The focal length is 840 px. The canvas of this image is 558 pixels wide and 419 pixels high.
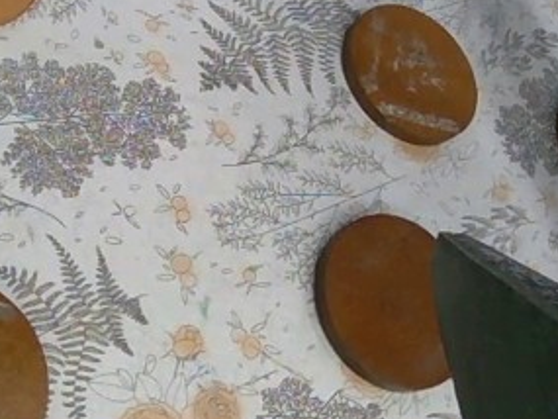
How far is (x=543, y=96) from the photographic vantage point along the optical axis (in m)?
0.68

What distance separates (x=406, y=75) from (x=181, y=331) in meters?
0.26

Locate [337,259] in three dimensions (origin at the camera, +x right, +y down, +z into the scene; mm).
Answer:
(34, 29, 519)

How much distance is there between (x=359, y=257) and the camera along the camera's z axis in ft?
1.73

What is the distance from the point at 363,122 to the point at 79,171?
0.21m

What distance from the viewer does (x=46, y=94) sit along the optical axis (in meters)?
0.47

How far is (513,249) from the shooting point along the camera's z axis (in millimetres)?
607

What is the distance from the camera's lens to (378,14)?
612 mm

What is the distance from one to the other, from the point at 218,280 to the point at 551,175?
30.0 centimetres

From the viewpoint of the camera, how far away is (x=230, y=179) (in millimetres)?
512

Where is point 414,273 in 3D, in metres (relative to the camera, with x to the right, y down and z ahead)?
(0.083, 0.039, 0.544)

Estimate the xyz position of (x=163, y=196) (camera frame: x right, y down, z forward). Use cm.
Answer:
(-6.8, -0.8, 48.5)

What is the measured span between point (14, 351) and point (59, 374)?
0.03 m

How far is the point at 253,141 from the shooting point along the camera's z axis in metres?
0.53

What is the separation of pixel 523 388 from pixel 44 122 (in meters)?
0.39

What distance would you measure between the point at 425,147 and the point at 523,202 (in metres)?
0.09

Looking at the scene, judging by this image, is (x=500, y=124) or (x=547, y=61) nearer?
(x=500, y=124)

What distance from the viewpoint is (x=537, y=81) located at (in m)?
0.69

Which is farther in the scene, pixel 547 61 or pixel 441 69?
pixel 547 61

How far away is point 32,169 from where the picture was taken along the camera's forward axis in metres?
0.45
